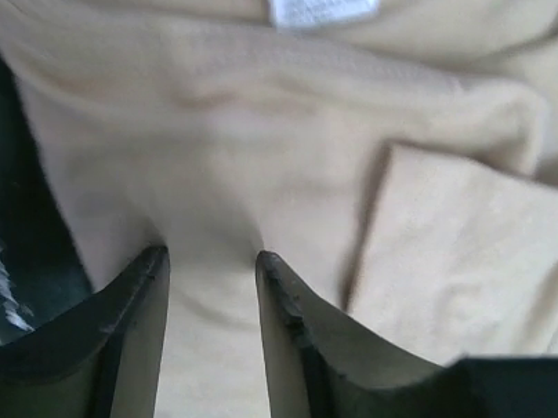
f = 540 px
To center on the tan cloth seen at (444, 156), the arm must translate right.
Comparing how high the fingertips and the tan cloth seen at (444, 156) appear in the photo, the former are lower.
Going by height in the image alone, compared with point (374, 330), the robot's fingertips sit higher.
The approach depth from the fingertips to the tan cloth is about 3.5 centimeters.
